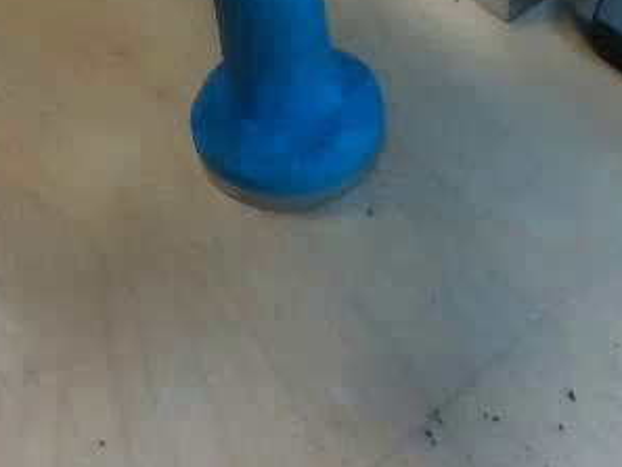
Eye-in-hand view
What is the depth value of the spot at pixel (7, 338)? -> 30.7 cm
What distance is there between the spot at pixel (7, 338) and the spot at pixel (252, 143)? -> 7.5 cm
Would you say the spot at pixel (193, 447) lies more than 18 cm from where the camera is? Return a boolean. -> true
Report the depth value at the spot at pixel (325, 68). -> 31.1 cm
